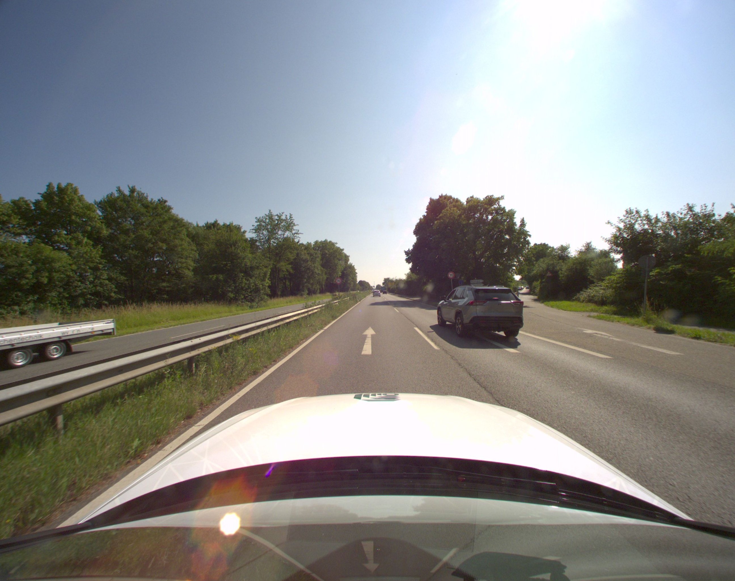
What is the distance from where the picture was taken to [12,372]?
671 centimetres

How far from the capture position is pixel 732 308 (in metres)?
11.8

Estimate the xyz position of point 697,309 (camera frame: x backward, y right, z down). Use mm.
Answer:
(-13892, 16384, 1045)

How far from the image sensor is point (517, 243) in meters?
29.1

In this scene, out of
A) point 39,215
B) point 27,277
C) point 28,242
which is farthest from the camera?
point 39,215

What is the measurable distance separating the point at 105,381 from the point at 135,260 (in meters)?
34.5

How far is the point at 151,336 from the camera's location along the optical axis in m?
12.6

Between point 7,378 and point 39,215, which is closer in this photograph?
point 7,378

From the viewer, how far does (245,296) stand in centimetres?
3059

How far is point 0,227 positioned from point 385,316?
95.3 ft

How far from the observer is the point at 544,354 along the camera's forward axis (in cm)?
648

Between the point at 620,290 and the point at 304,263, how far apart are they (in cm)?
4880

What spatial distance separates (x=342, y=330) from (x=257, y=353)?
511 centimetres

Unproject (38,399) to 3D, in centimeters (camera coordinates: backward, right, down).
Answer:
(-260, -316, 103)

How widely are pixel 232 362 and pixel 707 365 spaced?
9.49 metres

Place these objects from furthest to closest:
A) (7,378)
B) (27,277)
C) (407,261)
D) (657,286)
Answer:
1. (407,261)
2. (27,277)
3. (657,286)
4. (7,378)

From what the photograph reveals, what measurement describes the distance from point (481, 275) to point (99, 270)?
3760cm

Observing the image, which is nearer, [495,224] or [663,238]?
[663,238]

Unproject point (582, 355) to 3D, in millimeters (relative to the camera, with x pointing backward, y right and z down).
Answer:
(-6411, 4878, 1538)

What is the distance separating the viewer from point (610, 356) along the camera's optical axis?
635cm

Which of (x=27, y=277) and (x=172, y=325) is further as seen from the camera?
(x=27, y=277)

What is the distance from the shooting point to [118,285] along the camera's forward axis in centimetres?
2686

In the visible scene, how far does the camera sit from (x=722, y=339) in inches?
324
